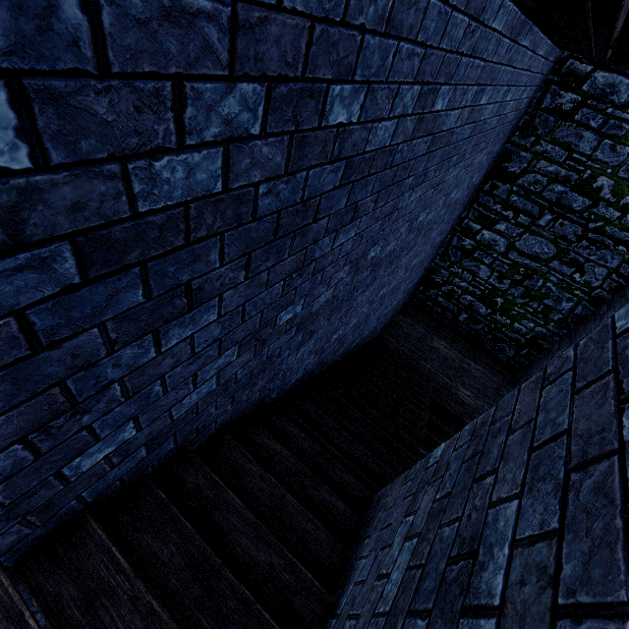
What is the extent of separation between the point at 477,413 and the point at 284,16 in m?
9.23

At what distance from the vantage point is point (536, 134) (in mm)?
6965

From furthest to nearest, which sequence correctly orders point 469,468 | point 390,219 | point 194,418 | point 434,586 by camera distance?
point 390,219
point 194,418
point 469,468
point 434,586

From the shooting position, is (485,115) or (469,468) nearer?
(469,468)

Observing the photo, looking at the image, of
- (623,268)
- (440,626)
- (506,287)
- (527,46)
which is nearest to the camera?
(440,626)

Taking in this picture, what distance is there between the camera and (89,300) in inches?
41.6

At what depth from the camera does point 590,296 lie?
779 cm

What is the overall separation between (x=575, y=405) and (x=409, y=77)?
1953 mm

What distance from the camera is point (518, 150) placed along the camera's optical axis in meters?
7.28

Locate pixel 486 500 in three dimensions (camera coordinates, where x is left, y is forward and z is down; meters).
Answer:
(-0.69, 1.25, 0.74)

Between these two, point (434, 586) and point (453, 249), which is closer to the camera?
point (434, 586)

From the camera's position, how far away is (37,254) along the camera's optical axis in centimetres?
85

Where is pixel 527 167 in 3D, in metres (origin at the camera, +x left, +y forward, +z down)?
(-4.96, 7.33, -3.42)

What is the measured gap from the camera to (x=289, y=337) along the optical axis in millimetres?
2959

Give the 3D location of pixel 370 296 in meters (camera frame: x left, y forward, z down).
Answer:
(-0.87, 4.94, -0.29)

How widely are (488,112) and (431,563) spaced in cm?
494

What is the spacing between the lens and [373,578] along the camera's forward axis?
1.77 meters

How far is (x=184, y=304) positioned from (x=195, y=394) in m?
0.87

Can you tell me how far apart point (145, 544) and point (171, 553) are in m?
0.16

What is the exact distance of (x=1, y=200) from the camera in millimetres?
724

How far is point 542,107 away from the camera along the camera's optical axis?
6711 mm

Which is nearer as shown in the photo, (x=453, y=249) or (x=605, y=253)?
(x=605, y=253)

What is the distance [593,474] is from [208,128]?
5.05ft
